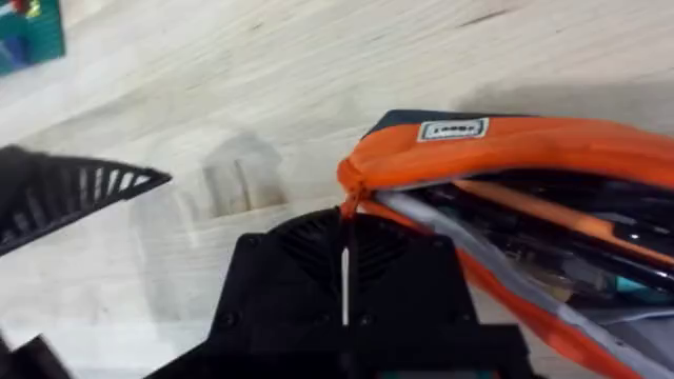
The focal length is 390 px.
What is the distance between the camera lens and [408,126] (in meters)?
0.23

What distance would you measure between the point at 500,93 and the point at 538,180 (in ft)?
0.21

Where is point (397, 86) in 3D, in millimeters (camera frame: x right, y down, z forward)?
(39, -69, 270)

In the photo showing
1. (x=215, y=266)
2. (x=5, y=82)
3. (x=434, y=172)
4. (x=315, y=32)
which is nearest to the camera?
(x=434, y=172)

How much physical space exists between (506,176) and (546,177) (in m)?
0.02

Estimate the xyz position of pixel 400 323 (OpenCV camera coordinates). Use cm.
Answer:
(1.7, 4.0, 11.2)

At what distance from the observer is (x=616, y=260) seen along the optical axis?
210 mm

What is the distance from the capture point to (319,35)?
29.2cm

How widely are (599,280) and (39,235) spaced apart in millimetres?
289

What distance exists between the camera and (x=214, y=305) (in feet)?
1.14

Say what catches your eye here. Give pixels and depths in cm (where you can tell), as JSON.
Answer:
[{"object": "bag", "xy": [506, 148]}, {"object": "orange pen", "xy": [558, 215], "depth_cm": 21.3}]

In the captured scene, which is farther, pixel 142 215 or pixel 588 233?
pixel 142 215

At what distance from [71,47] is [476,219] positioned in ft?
1.44

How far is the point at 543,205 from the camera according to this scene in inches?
8.51

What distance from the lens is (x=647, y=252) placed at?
0.20 meters

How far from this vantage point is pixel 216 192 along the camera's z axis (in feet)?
1.12

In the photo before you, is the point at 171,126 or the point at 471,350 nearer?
the point at 471,350

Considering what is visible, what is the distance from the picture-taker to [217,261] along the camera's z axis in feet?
1.13
